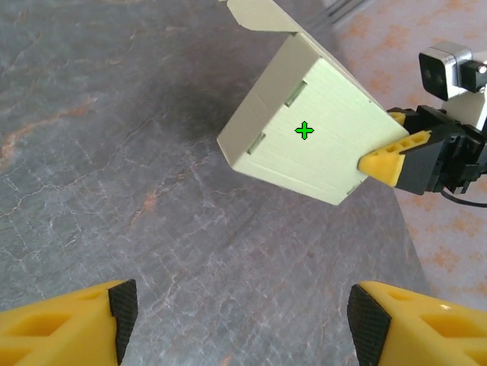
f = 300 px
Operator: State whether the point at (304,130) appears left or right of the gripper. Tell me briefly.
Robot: right
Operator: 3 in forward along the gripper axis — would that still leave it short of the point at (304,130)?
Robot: Yes
